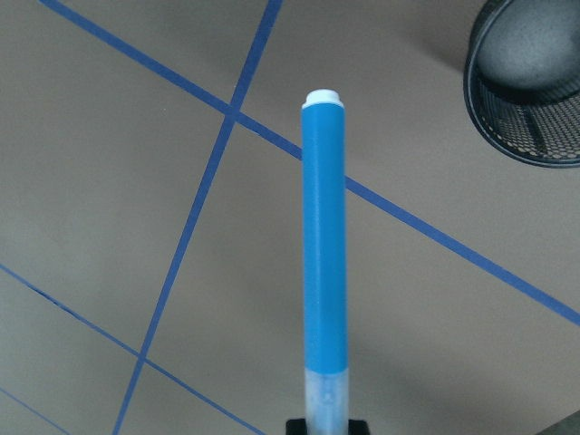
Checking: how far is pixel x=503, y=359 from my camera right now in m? 0.385
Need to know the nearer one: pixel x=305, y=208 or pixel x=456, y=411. pixel x=305, y=208
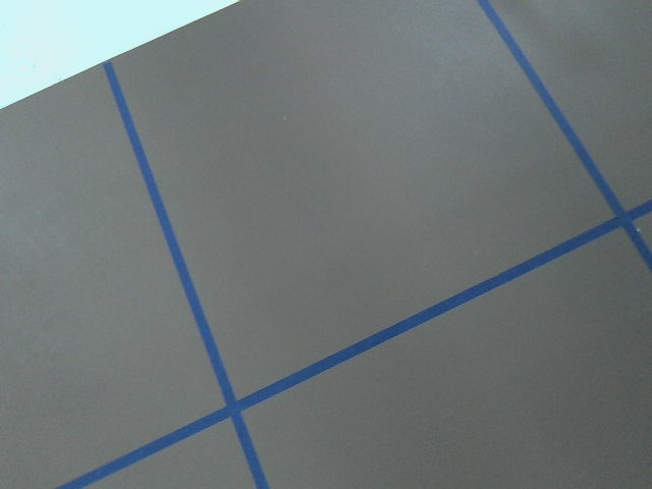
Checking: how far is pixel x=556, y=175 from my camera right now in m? 0.465
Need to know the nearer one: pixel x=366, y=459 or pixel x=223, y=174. pixel x=366, y=459
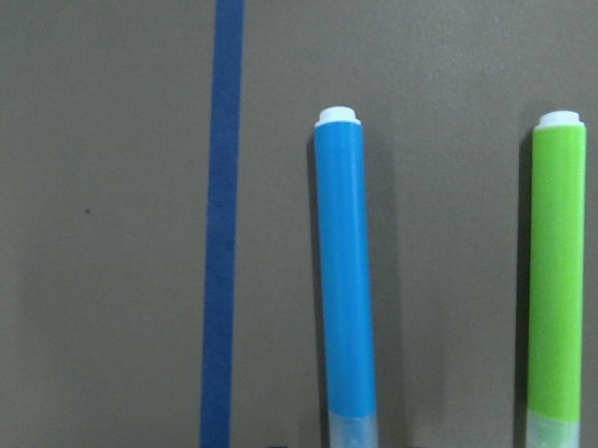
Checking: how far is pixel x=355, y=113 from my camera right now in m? 0.164
